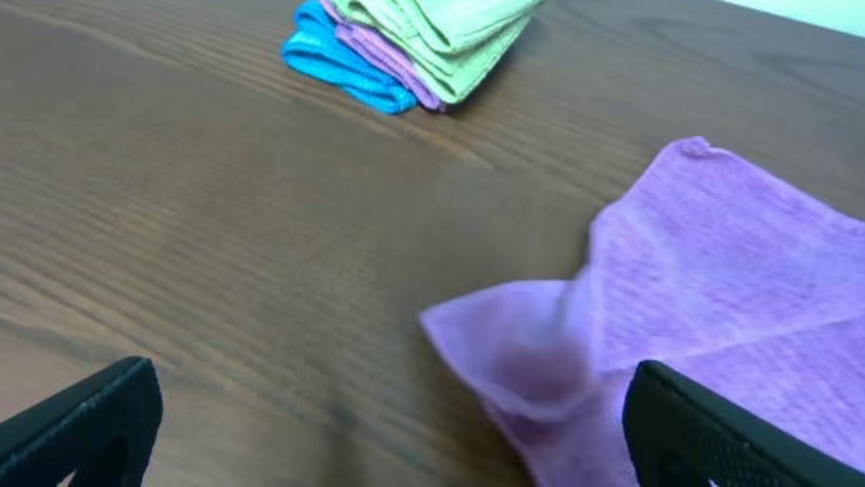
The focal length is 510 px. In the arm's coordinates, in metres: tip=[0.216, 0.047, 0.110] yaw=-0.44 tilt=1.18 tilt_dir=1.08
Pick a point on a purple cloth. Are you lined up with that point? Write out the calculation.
Purple cloth: at (726, 285)
Spot straight below the gripper: below the image
Gap right in the image ≈ 0.190 m
Gap up in the image ≈ 0.105 m
Image right, in the arm's axes = (cos(yaw), sin(yaw)) = (cos(-0.44), sin(-0.44)) = (0.905, -0.426)
Image up, in the arm's axes = (-sin(yaw), cos(yaw)) = (0.426, 0.905)
Move = gap right × image right + gap up × image up = 0.190 × (0.905, -0.426) + 0.105 × (0.426, 0.905) = (0.217, 0.014) m
New position = tip + move = (0.216, 0.047) + (0.217, 0.014) = (0.433, 0.061) m
Distance to move = √(0.217² + 0.014²) = 0.217 m
Lined up (within 0.02 m)? 0.217 ≥ 0.02, so no
